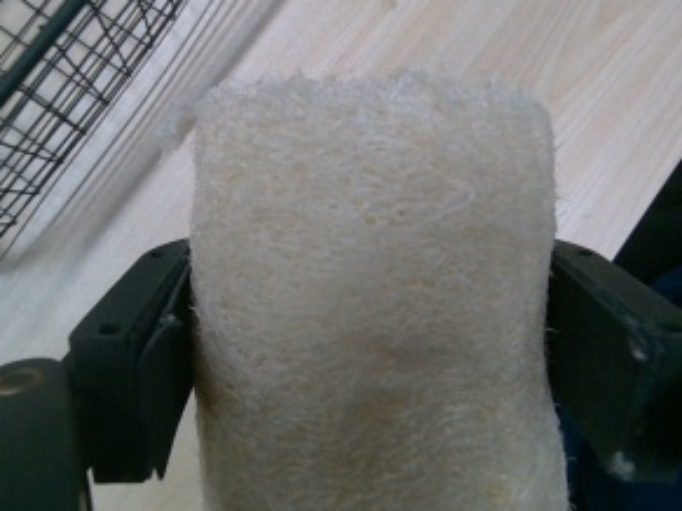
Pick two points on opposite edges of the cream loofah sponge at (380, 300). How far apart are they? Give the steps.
Actual size ≈ 5.4 cm
Edge pixels: (199, 307), (545, 294)
Apparent size = √((545 − 199)² + (307 − 294)²) = 346 px
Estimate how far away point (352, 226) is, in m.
0.070
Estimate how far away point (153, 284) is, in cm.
7.9
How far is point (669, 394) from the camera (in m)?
0.067
